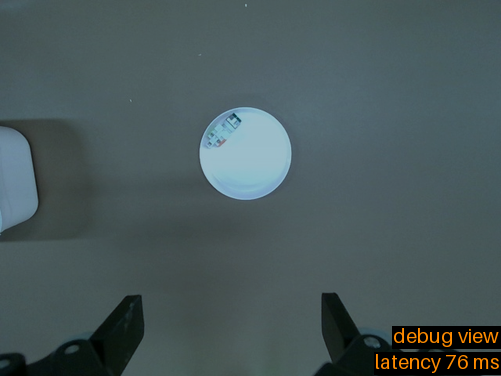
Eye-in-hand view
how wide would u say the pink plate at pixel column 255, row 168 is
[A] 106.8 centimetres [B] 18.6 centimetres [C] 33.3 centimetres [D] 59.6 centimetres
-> [B] 18.6 centimetres
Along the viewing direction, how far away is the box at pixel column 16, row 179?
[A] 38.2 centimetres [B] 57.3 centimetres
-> [B] 57.3 centimetres
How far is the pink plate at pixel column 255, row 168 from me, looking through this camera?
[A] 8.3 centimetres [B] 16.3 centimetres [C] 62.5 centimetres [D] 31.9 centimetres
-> [C] 62.5 centimetres
